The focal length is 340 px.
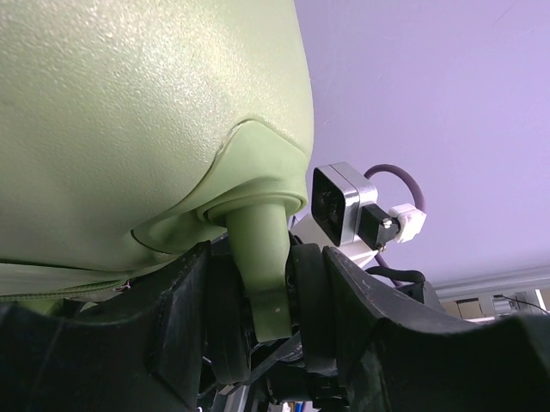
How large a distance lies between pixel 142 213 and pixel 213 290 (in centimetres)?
3.9

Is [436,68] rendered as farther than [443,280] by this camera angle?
No

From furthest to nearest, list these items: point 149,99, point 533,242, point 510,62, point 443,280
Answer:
1. point 443,280
2. point 533,242
3. point 510,62
4. point 149,99

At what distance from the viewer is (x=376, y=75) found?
495mm

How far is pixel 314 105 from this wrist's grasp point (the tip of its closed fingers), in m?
0.436

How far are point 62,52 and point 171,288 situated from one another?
6.1 centimetres

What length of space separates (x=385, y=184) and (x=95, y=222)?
57.6 cm

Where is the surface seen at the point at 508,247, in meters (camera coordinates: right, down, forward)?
(0.452, 0.075, 0.646)

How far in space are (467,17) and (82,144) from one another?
0.515 meters

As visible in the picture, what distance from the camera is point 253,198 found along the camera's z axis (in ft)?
0.397

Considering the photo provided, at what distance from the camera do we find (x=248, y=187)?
11.8 cm

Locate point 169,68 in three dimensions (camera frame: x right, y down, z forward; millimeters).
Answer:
(-27, -35, 83)

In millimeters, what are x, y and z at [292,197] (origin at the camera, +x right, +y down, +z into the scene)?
(6, -4, 130)

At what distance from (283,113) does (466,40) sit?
46.2 centimetres

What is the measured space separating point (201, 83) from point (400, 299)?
7.9 centimetres

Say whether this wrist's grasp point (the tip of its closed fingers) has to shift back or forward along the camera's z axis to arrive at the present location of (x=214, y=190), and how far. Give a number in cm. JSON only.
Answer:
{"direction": "back", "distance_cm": 4.1}

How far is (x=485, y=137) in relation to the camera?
0.521 metres

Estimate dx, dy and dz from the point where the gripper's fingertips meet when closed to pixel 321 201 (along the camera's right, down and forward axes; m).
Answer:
(0.031, -0.024, 0.069)

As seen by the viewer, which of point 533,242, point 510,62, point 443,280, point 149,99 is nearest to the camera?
point 149,99

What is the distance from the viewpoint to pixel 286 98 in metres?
0.116

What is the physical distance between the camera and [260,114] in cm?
10.7

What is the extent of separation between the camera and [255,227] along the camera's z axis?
0.406ft

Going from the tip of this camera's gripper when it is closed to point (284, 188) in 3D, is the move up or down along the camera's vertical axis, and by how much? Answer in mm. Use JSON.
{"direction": "up", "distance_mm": 27}

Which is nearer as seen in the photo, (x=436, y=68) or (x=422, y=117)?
(x=436, y=68)

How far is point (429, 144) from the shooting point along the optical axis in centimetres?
54.6

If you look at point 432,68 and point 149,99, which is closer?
point 149,99

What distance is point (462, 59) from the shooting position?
462 mm
